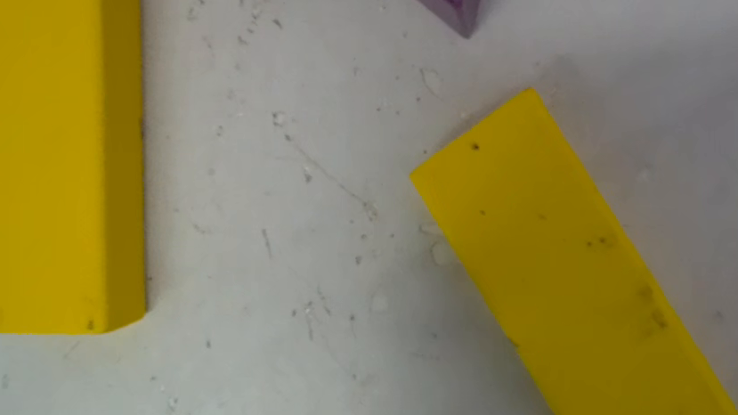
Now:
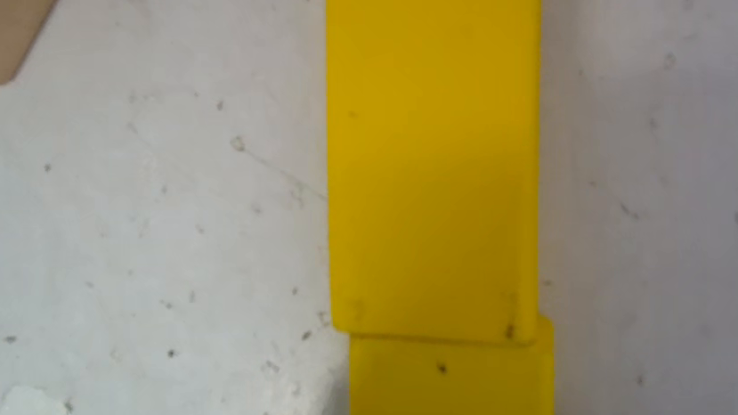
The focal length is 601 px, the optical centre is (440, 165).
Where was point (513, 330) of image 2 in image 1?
[96, 304]
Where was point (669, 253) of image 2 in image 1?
[224, 256]
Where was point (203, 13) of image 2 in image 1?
out of view
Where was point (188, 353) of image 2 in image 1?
out of view
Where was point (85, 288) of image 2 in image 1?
out of view
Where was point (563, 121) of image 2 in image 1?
[156, 169]
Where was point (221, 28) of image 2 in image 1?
out of view
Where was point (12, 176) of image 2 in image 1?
out of view
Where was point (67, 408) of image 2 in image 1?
out of view
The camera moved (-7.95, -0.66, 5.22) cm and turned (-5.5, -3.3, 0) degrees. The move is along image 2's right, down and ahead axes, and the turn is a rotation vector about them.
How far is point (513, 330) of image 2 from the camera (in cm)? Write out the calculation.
In image 1: (96, 304)
Lens distortion: small, but non-square pixels can throw off triangulation
Depth ≈ 8.7 cm
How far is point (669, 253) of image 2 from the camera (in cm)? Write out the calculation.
In image 1: (224, 256)
Lens distortion: small
Corrected for the turn = (224, 256) rotated by (5.5, 3.3, 0) degrees = (264, 197)
Disparity in x = 264 - 669 = -405 px
Pixels from centre = 264 - 440 = -176 px
Depth = (focal length * move right - pixels from centre * move ahead) / disparity = (601 * (-7.95) - (-176) * 5.22) / (-405) = (-4777.95 - (-918.72)) / (-405) = -3859.23 / (-405) = 9.5 cm
